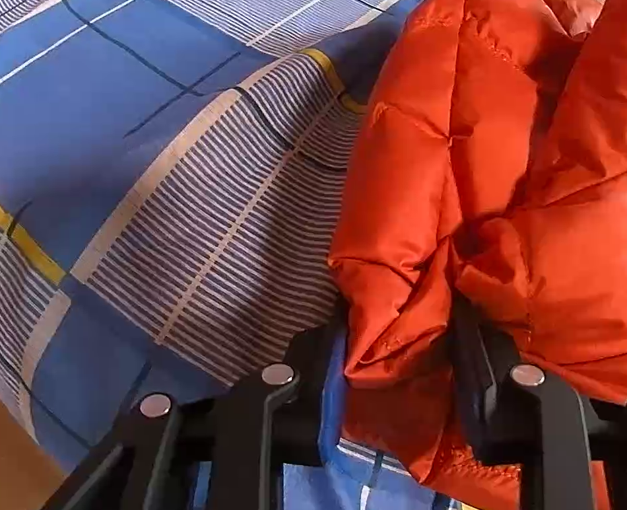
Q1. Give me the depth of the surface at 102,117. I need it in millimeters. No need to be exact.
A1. Maybe 161 mm.

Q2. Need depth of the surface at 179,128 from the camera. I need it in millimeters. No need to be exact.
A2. Close to 155 mm.

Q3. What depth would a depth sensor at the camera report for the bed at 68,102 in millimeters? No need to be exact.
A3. The depth is 160 mm.

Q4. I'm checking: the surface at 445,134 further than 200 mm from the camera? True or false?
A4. false

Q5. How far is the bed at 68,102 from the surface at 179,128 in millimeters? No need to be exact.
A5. Estimated: 67 mm.

